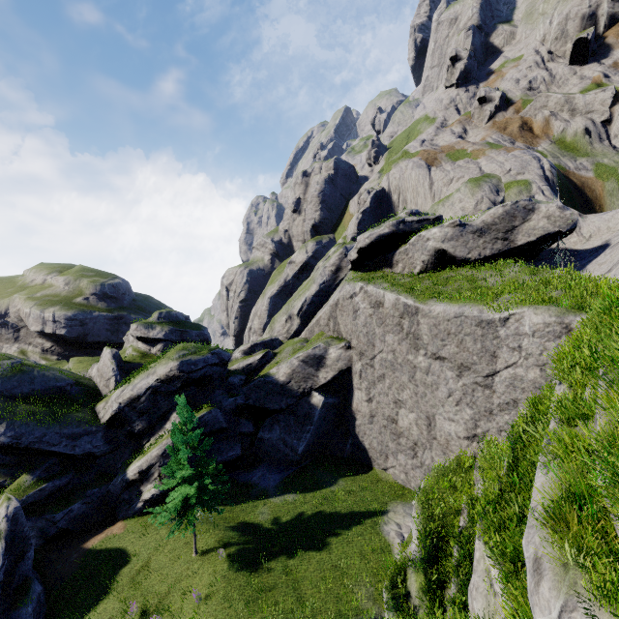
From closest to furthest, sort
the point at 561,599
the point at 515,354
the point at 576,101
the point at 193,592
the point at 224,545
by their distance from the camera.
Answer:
the point at 561,599, the point at 515,354, the point at 193,592, the point at 224,545, the point at 576,101

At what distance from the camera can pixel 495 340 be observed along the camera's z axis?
1803cm

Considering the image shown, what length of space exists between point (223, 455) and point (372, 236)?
24780 mm

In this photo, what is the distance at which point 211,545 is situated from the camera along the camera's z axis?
2112 cm

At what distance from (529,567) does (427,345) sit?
55.2ft

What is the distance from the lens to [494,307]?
60.6 feet

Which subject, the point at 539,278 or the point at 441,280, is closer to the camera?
the point at 539,278

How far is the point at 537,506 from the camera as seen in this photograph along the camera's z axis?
6949 millimetres

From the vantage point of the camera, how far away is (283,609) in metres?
16.3

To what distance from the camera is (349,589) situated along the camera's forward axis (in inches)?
685

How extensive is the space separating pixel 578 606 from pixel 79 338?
188 ft

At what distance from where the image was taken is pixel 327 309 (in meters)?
34.2

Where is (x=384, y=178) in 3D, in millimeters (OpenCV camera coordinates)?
(13525, -23646, 55844)

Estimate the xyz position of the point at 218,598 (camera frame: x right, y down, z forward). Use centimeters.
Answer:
(-514, 1625, 1742)

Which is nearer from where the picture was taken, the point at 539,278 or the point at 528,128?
the point at 539,278

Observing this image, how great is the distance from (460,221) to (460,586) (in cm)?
2471

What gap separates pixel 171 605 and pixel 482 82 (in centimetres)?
9782

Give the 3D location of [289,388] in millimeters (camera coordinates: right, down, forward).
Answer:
(-2022, 8039, 31562)

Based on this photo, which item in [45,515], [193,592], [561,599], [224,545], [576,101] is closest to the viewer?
[561,599]

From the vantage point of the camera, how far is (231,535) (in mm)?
21953

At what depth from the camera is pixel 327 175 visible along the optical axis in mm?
70562

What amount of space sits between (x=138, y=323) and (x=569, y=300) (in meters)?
39.1

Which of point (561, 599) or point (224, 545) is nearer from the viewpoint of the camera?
point (561, 599)
